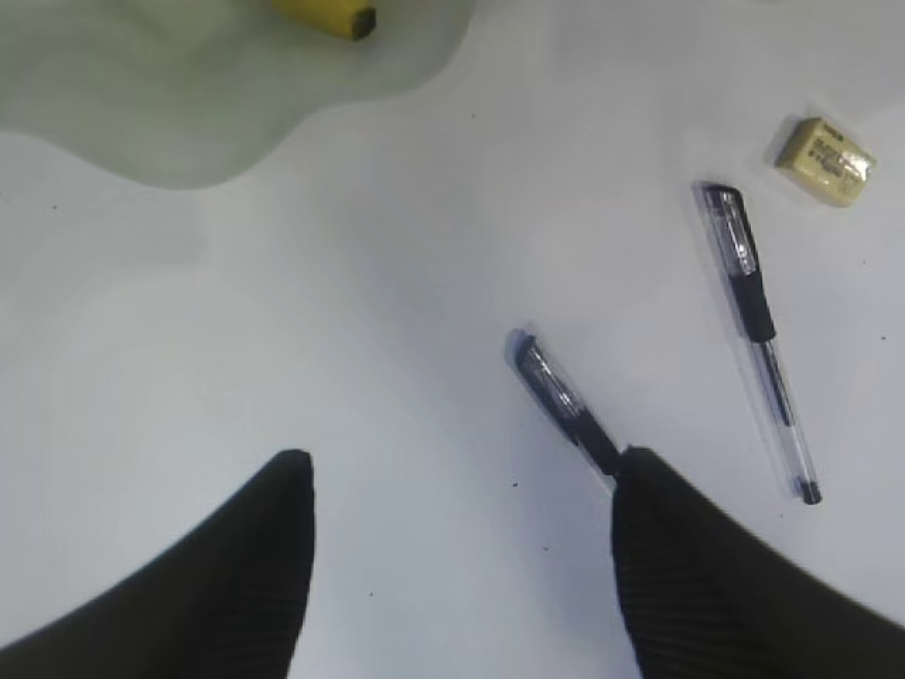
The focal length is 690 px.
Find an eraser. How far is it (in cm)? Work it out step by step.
Position in the image: (823, 159)
Edge pixels: (789, 135), (862, 189)
Size in the image = sqrt((862 - 789)**2 + (189 - 135)**2) = 91 px
Real size ~ 3.6 cm
Distance from the camera = focal length * real size / size in the image = 690 * 3.6 / 91 = 27.3 cm
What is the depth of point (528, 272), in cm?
26.7
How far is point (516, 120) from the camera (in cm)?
25.6
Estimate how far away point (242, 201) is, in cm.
24.0
